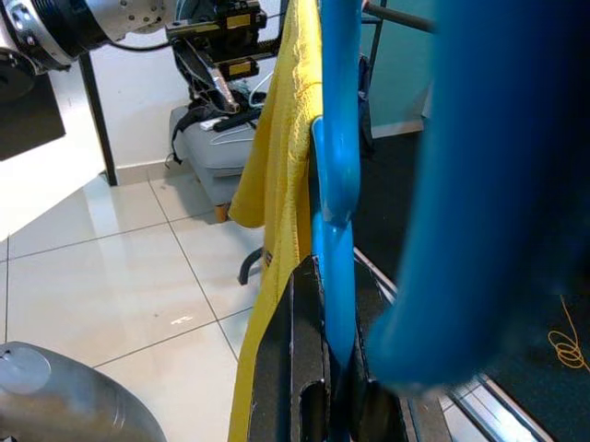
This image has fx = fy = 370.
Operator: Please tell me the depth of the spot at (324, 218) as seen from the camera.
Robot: It's roughly 7.5 cm from the lens.
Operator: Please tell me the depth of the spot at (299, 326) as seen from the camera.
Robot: It's roughly 7.3 cm from the lens.
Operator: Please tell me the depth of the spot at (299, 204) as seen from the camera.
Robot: It's roughly 11.6 cm from the lens.
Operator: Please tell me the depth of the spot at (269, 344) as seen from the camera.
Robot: It's roughly 7.1 cm from the lens.
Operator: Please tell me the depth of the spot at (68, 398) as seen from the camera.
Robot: It's roughly 37.7 cm from the lens.
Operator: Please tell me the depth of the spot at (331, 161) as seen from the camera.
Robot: It's roughly 7.3 cm from the lens.
